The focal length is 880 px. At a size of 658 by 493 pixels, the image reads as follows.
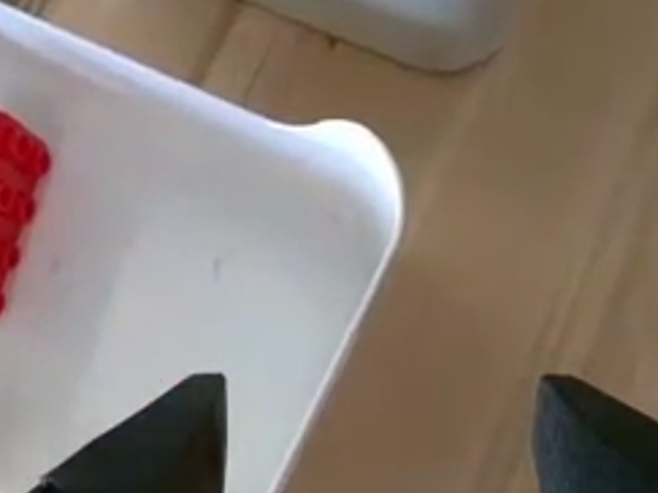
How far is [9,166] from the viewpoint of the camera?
273mm

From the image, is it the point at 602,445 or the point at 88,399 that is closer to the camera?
the point at 602,445

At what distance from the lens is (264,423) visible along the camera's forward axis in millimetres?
266

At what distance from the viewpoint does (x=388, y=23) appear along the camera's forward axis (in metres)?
0.259

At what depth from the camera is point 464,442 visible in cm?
26.0

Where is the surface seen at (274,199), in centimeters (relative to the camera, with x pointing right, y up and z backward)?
(-1.7, 1.5, -28.0)

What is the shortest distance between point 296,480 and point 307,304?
5.4 cm

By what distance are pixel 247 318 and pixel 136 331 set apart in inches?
1.42

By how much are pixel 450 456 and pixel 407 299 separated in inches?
1.93

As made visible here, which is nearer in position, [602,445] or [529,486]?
[602,445]

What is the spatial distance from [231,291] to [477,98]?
0.328 feet

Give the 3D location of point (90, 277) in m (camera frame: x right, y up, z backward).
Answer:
(-0.077, -0.010, -0.283)

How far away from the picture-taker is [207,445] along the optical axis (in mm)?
87

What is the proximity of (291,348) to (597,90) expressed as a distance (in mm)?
126

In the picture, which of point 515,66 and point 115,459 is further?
point 515,66

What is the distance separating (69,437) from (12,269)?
58mm

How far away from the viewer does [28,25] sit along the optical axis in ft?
0.812

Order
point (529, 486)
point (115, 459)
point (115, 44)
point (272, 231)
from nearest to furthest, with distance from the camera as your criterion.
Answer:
1. point (115, 459)
2. point (529, 486)
3. point (272, 231)
4. point (115, 44)

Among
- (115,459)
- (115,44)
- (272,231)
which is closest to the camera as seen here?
(115,459)

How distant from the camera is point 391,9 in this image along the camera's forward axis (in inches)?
9.70

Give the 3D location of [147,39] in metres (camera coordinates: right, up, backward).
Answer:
(-0.063, 0.071, -0.303)

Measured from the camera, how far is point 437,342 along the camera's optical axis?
0.880 ft

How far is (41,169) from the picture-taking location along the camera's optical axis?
0.940 ft
